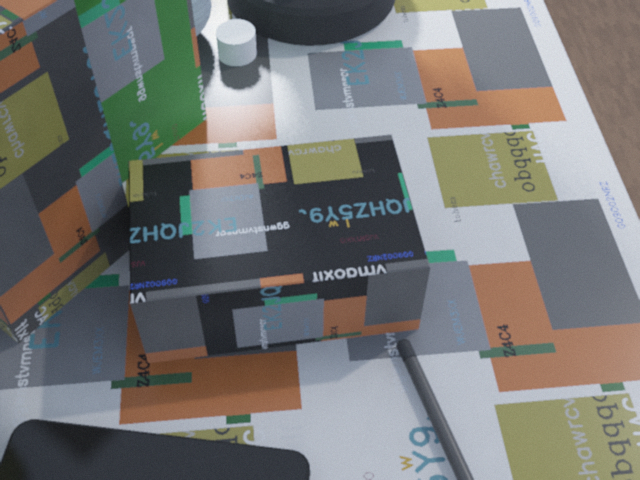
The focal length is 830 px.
The point at (x=113, y=192) sits 48 cm from the camera.
The depth of the box seen at (x=273, y=248) is 45 cm.
Looking at the cylinder seen at (x=236, y=42) and the point at (x=5, y=412), the camera sits closer to the point at (x=5, y=412).
From the viewpoint of this photo, the point at (x=97, y=215) is 48 cm away.
Measured from the camera, the closer of the point at (x=394, y=2) and the point at (x=119, y=119) is the point at (x=119, y=119).
